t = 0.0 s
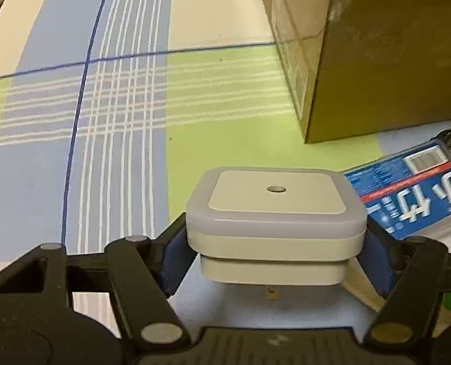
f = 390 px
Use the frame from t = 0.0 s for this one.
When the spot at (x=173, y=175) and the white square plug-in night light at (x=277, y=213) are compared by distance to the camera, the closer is the white square plug-in night light at (x=277, y=213).
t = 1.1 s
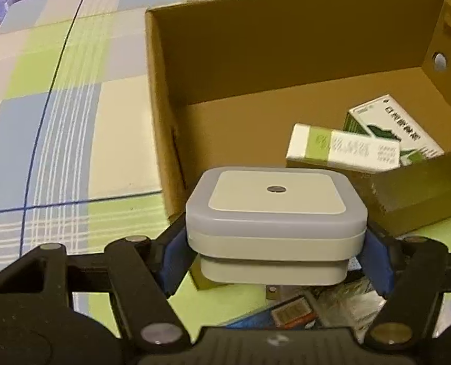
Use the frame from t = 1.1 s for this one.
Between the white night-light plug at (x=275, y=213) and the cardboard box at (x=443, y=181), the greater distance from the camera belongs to the cardboard box.
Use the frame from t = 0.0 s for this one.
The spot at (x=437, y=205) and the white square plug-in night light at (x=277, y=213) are twelve centimetres apart.
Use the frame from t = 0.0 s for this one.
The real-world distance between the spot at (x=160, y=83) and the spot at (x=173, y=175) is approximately seven centimetres.
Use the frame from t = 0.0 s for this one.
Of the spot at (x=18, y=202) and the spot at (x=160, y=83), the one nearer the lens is the spot at (x=18, y=202).
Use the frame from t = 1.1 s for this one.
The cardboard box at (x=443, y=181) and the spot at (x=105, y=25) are forty-six centimetres apart.
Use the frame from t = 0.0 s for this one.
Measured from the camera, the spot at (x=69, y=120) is twenty-six centimetres away.
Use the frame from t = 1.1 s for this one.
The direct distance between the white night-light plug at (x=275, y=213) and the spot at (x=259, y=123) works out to twenty-six centimetres.
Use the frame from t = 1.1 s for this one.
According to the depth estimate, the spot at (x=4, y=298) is seven centimetres from the camera.
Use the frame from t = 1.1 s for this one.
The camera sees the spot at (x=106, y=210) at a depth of thirty-three centimetres.
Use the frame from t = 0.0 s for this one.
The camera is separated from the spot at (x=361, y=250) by twelve centimetres.
